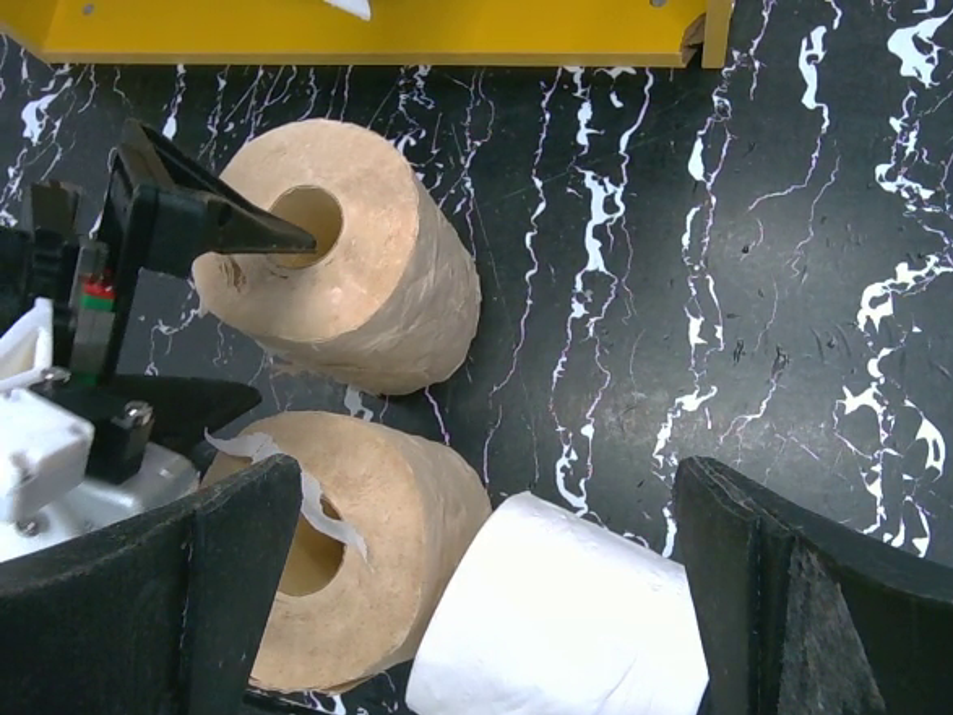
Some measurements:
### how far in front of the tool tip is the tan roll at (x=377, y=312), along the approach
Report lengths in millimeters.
118 millimeters ahead.

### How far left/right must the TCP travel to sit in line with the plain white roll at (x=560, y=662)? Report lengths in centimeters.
2.2 centimeters to the right, more or less.

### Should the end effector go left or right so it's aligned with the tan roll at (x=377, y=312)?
I'm going with left.

